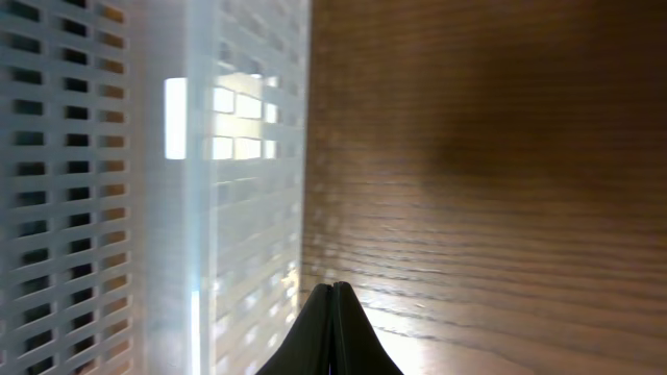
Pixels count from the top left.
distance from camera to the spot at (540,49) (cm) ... 13.7
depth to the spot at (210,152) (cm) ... 15.7
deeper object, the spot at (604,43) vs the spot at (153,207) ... spot at (153,207)
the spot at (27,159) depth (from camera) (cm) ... 14.4
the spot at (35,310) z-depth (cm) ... 15.1
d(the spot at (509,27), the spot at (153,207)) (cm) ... 19.3
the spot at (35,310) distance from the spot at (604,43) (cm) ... 26.5
